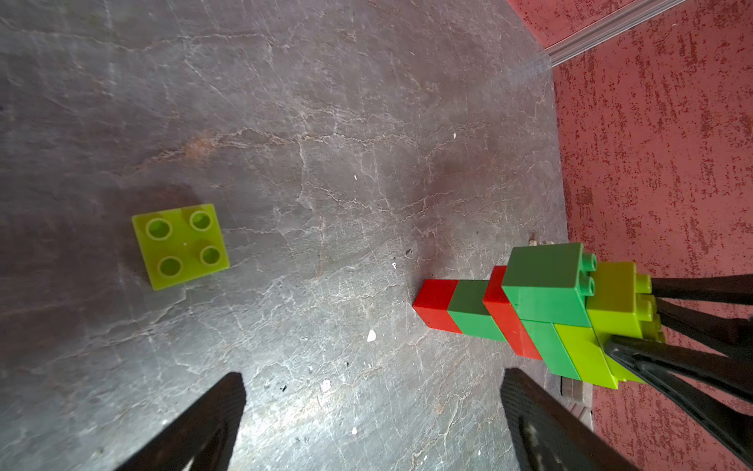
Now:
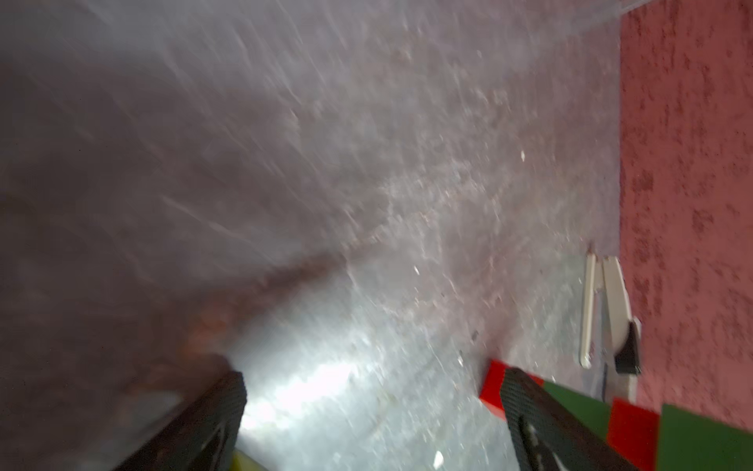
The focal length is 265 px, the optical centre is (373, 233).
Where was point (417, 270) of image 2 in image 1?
[355, 177]
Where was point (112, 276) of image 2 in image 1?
[153, 91]
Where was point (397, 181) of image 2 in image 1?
[341, 111]
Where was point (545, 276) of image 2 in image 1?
[482, 239]
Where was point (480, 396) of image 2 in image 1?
[414, 304]
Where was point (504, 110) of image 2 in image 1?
[436, 97]
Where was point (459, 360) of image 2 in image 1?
[393, 264]
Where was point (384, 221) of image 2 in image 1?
[330, 133]
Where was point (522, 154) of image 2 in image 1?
[454, 135]
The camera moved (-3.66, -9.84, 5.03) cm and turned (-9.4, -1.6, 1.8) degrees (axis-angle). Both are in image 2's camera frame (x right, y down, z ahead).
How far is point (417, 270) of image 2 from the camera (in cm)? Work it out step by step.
Same point in image 1: (355, 177)
Lens distortion: small
Without the rotation = (355, 177) rotated by (9.4, 1.6, -1.8) degrees = (359, 130)
Disparity in y = 130 - 270 = -140 px
Pixels from centre = 130 - 233 = -103 px
Depth = (focal length × move down - pixels from centre × move ahead) / disparity = (265 × (-9.84) - (-103) × 5.03) / (-140) = (-2607.6 - (-518.09)) / (-140) = -2089.51 / (-140) = 14.9 cm
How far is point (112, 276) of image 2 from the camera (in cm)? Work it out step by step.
Same point in image 1: (153, 91)
Lens distortion: small, but non-square pixels can throw off triangulation
Depth ≈ 7.7 cm
